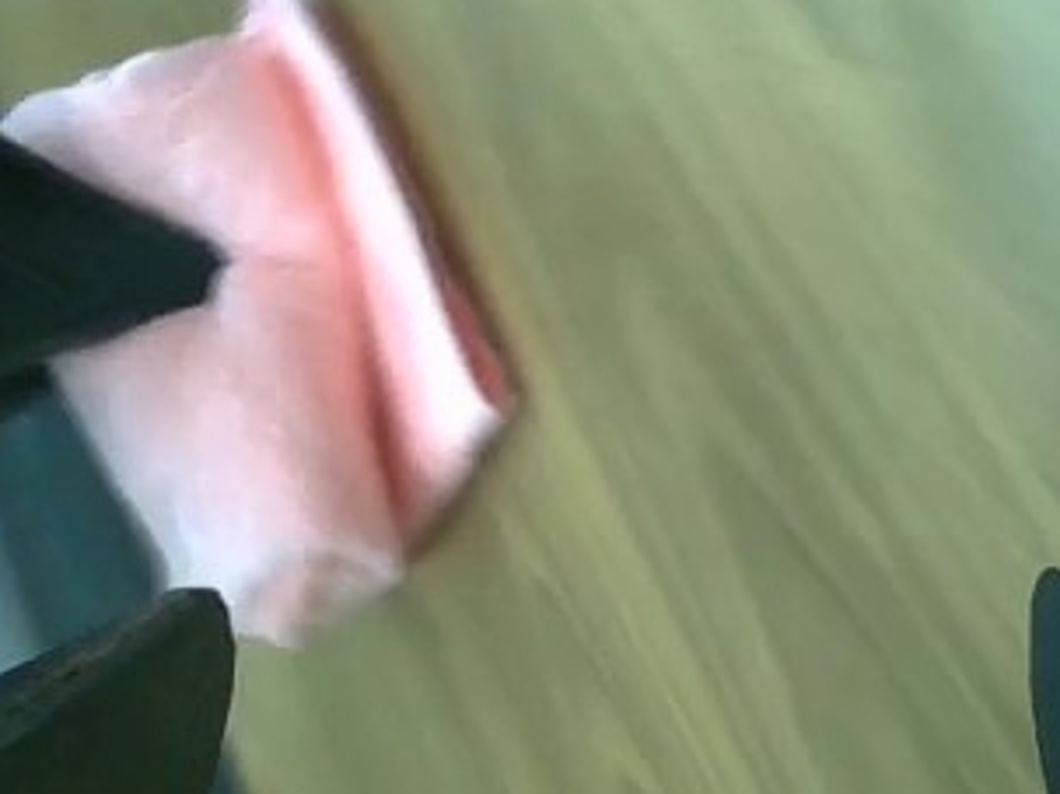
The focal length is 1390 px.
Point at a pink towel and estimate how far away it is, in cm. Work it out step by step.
Pixel: (292, 424)
Edges: (115, 69), (396, 577)
Apparent span = √((396 - 115)² + (577 - 69)²) = 581 px
Actual span ≈ 12.8 cm
Distance = focal length × actual span / apparent span = 1390 × 12.8 / 581 = 30.6 cm
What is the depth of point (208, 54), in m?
0.309
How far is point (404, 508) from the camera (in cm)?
30.5
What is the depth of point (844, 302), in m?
0.218
